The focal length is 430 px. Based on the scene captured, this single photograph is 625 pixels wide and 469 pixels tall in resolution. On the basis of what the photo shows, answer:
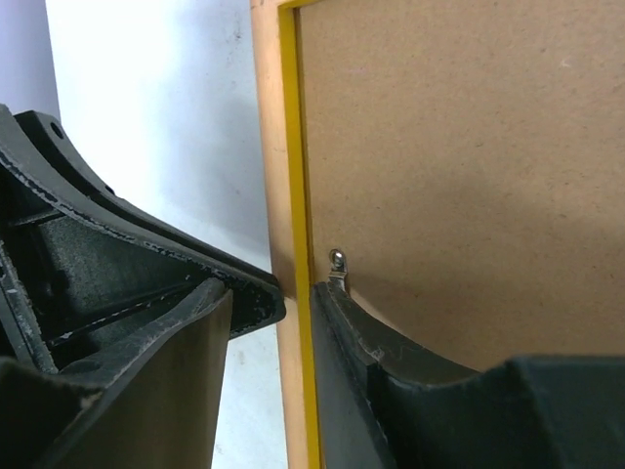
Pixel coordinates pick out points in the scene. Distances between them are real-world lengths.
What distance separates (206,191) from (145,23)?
10.8 cm

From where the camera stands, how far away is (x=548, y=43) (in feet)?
0.33

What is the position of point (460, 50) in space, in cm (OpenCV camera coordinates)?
(3.8, -4.8, 11.3)

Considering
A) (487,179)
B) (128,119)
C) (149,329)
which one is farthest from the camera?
(128,119)

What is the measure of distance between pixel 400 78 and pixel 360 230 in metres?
0.05

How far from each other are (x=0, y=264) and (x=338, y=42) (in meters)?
0.13

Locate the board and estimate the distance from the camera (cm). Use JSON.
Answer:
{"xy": [501, 166], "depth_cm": 11.4}

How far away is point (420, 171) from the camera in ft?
0.42

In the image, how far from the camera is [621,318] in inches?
4.06

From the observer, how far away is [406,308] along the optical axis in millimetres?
145

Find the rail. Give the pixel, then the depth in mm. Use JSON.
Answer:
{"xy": [269, 147], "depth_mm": 161}

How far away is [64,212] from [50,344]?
0.04m

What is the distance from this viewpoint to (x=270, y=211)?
170 mm

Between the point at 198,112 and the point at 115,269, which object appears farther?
the point at 198,112

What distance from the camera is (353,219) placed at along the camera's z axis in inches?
5.99

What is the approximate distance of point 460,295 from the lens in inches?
5.12

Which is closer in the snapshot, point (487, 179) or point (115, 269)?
point (487, 179)

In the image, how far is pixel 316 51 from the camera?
0.14 meters

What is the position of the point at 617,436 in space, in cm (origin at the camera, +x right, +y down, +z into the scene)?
(2.2, 1.5, 3.2)
